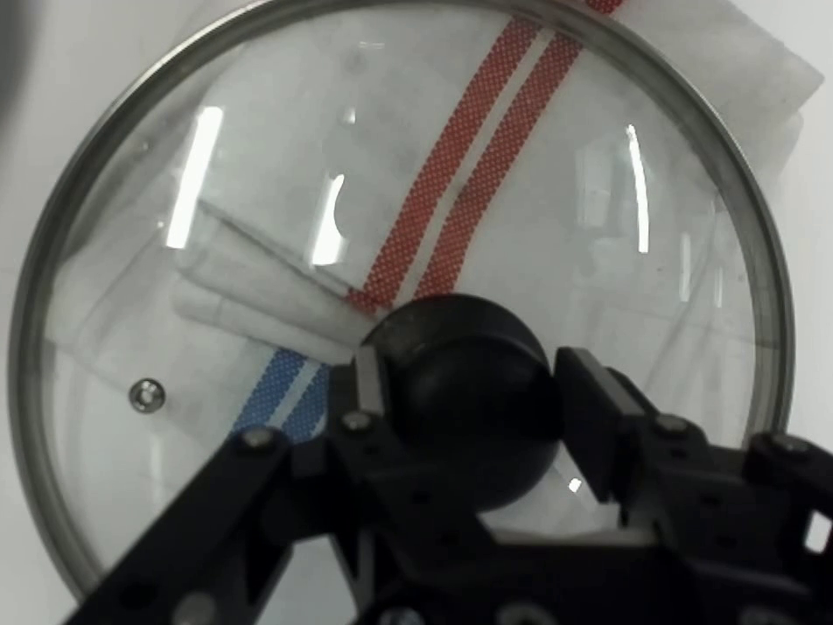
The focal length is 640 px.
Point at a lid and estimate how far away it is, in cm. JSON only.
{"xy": [363, 158], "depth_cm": 18.1}
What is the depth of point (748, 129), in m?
0.20
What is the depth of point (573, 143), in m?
0.19
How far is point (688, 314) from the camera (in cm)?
20.5
